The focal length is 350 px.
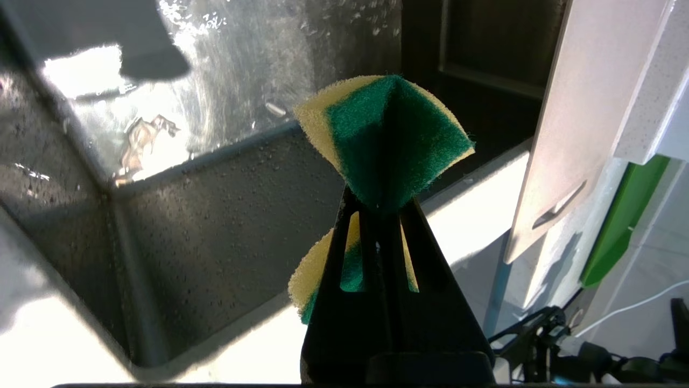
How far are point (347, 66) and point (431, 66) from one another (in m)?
0.143

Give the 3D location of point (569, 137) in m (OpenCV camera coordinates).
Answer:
(0.250, -0.069, 0.386)

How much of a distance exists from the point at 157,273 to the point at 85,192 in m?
0.078

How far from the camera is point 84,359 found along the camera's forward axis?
14.9 centimetres

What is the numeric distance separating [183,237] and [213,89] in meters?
0.152

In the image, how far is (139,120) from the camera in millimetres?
306

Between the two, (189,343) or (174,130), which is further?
(174,130)

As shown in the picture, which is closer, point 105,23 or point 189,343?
point 189,343

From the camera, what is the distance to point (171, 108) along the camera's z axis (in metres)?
0.320

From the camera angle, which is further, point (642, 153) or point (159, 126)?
point (642, 153)

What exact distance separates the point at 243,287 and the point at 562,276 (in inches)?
25.97

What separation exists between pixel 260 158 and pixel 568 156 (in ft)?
1.166

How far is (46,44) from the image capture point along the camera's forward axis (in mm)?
257

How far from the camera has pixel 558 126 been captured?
0.351 meters

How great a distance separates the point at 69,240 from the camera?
17.3 centimetres

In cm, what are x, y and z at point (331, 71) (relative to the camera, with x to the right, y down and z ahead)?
(-1.6, -15.3, 41.9)

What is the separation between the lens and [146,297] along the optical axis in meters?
0.230

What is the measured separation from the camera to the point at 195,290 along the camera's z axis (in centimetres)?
23.8

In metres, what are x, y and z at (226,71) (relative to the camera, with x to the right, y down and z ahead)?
(-0.116, -0.126, 0.344)

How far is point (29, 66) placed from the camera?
0.250 m

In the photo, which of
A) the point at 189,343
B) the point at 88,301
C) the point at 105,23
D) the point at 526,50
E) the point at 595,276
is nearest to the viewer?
the point at 88,301

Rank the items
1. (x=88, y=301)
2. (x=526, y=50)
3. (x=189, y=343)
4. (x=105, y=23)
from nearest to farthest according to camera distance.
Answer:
(x=88, y=301)
(x=189, y=343)
(x=105, y=23)
(x=526, y=50)

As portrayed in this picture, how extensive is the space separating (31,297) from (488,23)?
509 mm
